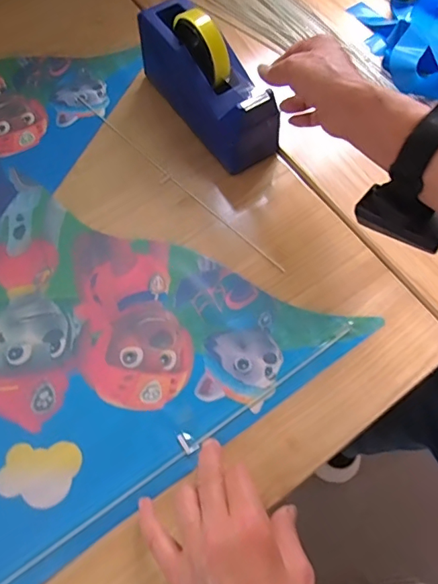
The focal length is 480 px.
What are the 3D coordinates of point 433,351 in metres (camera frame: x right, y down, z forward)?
(0.204, 0.054, 0.466)

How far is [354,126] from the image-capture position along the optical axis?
0.358 m

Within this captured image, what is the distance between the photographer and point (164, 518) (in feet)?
1.257

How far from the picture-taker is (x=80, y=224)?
516 millimetres

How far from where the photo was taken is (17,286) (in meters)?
0.493

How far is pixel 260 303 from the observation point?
0.484m

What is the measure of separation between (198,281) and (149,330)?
0.070 m

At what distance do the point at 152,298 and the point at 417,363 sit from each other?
0.862 ft

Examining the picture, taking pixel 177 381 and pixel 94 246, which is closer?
pixel 177 381

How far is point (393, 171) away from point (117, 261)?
28.7 cm

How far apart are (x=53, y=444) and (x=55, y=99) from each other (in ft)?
1.349

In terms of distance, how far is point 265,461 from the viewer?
1.406 ft

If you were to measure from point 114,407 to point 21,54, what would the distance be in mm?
494

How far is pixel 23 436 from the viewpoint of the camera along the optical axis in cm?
44.1

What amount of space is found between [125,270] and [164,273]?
0.132 feet

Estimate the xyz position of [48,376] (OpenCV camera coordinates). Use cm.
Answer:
(-15.9, 7.7, 45.8)

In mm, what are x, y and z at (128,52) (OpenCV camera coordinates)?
(-123, -323, 611)

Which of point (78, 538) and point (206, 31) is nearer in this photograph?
point (78, 538)

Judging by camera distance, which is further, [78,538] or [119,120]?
[119,120]

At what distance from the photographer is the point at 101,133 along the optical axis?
0.565 m

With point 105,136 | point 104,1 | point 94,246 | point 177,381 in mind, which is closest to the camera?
point 177,381

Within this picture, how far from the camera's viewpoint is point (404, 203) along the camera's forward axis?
1.140 feet

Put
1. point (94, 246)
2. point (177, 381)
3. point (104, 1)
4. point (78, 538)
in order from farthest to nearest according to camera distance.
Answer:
1. point (104, 1)
2. point (94, 246)
3. point (177, 381)
4. point (78, 538)
